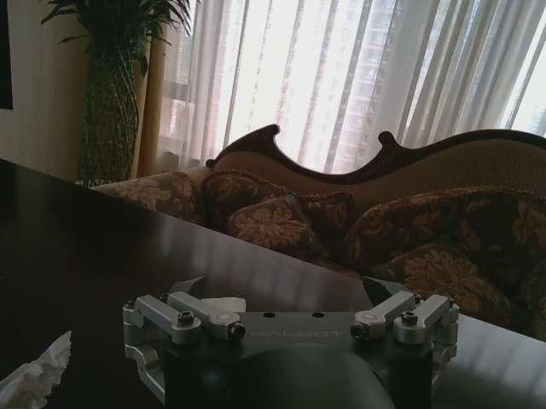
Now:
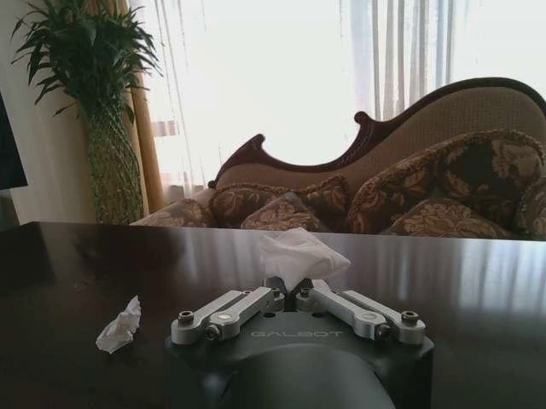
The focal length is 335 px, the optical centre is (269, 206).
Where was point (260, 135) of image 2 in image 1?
[275, 126]
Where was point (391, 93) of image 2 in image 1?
[419, 121]
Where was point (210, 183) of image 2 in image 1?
[208, 162]
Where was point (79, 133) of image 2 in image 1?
[84, 70]
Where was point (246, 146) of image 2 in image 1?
[257, 133]
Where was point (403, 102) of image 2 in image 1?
[428, 134]
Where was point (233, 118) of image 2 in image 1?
[250, 101]
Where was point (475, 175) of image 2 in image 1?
[491, 232]
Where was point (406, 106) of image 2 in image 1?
[432, 140]
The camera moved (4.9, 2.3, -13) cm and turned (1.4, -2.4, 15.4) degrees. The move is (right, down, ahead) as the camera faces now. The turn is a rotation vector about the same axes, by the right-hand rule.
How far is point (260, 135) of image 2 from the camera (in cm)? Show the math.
In image 1: (275, 126)
Lens distortion: small
Corrected for the turn = (275, 126) rotated by (-1.4, 2.4, -15.4) degrees = (269, 134)
Disparity in x = 269 - 260 = 9 px, too small to triangulate
Depth ~ 185.2 cm
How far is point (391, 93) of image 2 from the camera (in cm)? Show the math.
In image 1: (419, 121)
Lens distortion: small
Corrected for the turn = (419, 121) rotated by (-1.4, 2.4, -15.4) degrees = (407, 89)
Disparity in x = 407 - 391 = 16 px
Pixels from centre = 407 - 269 = 138 px
Depth = (focal length * move right - pixels from centre * move ahead) / disparity = (335 * 4.9 - 138 * (-13)) / 16 = (1641.5 - (-1794)) / 16 = 3435.5 / 16 = 214.7 cm
